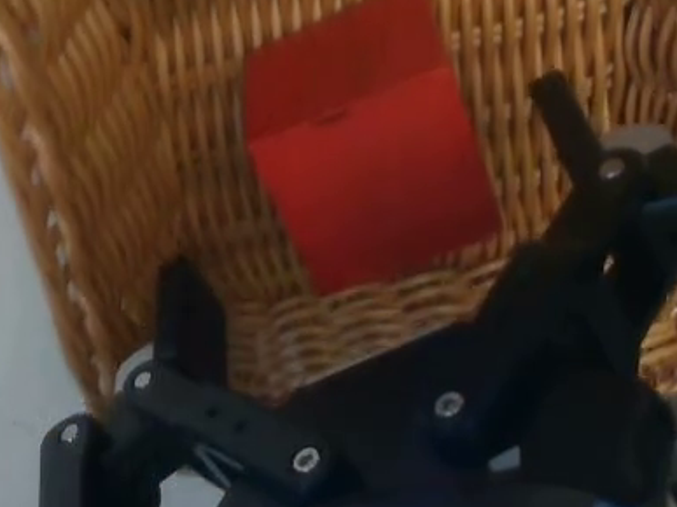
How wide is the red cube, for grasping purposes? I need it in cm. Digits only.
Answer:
5.0
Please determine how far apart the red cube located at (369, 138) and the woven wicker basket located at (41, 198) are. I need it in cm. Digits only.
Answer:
8.1
